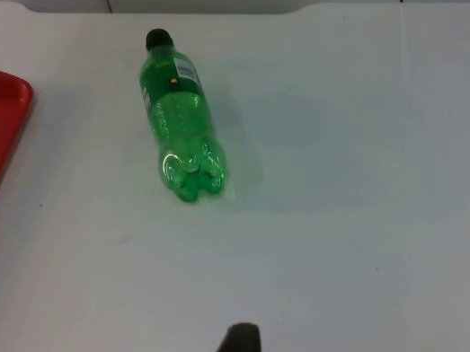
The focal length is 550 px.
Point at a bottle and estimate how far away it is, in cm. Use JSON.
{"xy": [180, 144], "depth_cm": 48.9}
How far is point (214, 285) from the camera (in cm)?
45.8
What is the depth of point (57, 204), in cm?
52.3
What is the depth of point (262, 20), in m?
0.71
